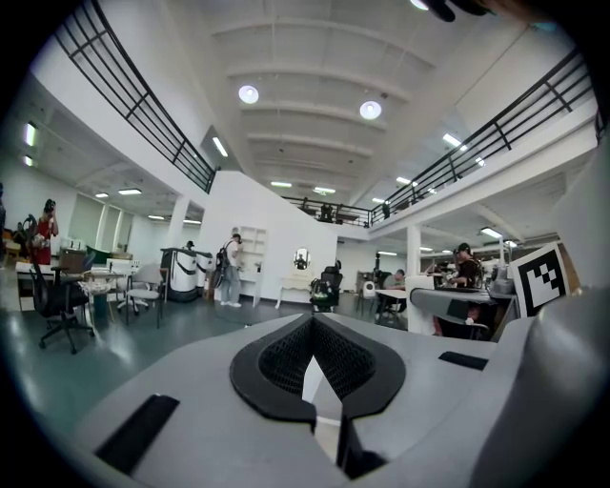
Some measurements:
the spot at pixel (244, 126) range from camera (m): 4.24
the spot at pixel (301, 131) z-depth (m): 4.53
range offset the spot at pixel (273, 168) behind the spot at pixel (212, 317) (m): 4.66
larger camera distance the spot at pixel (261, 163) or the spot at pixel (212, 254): spot at pixel (261, 163)
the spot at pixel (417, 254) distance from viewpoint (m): 2.89
